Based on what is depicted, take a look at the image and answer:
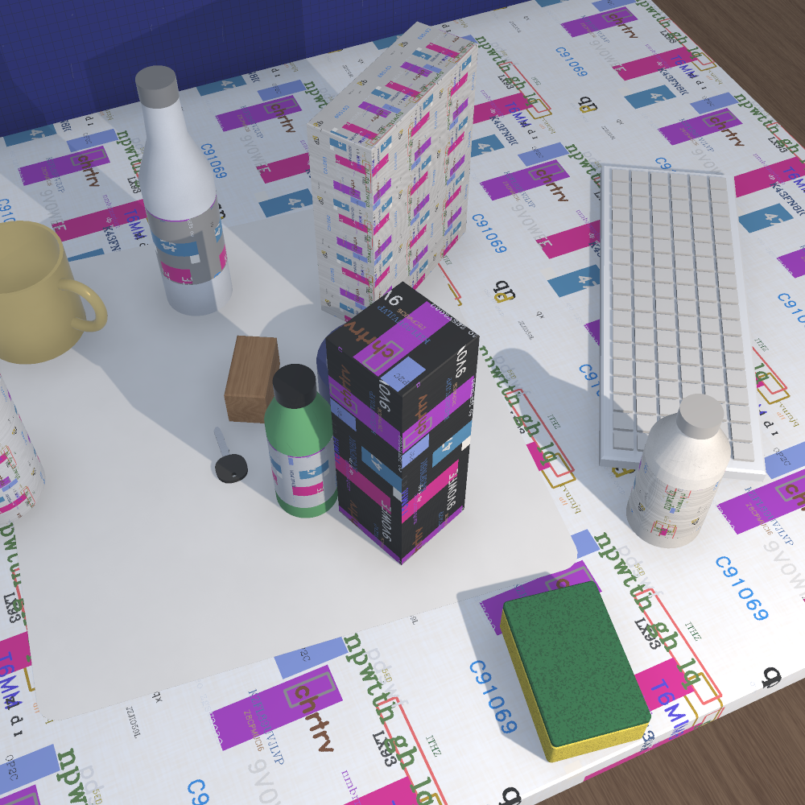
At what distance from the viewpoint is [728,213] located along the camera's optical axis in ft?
3.418

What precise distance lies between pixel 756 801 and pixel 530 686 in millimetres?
1036

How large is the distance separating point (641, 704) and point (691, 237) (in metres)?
0.476

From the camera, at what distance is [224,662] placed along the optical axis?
0.778 m

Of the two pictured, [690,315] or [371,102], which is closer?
[371,102]

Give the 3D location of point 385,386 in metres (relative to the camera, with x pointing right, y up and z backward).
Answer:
(-0.011, 0.010, -0.672)

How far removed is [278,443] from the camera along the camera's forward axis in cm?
78.0

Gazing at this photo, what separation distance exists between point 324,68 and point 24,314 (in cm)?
48.4

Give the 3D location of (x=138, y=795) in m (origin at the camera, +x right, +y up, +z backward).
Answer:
(-0.174, -0.259, -0.721)

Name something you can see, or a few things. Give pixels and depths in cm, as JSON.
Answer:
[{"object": "sponge", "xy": [573, 671], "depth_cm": 73.7}, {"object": "keyboard", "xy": [673, 312], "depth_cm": 96.3}]

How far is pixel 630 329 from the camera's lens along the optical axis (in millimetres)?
951

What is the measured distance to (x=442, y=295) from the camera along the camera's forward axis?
3.274 feet

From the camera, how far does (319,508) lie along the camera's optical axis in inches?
33.29

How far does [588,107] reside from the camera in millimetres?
1168

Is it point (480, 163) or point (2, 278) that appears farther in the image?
point (480, 163)

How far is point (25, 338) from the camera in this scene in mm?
921

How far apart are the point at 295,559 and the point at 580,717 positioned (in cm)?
24.3

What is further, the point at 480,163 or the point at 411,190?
the point at 480,163
